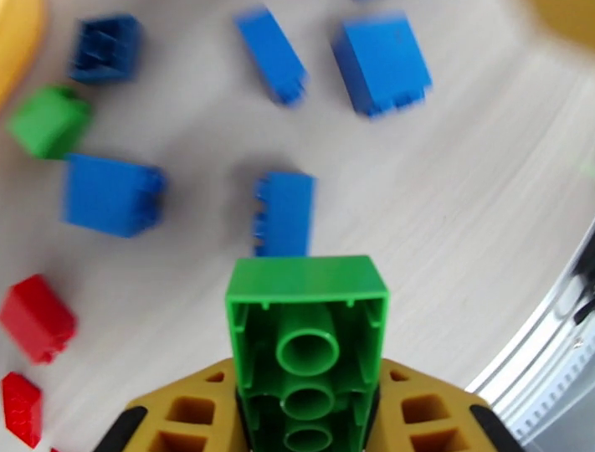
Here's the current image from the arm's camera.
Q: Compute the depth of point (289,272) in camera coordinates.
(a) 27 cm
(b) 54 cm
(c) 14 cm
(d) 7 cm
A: d
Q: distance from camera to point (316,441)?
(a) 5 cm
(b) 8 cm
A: b
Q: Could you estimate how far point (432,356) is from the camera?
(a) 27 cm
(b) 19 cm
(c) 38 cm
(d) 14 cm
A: b
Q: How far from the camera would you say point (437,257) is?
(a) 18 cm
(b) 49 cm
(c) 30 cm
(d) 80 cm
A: a
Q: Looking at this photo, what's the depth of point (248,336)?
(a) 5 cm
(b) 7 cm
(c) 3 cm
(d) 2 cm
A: b
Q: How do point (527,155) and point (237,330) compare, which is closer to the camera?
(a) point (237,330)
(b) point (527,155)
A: a
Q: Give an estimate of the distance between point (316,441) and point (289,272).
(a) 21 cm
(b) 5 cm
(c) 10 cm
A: b
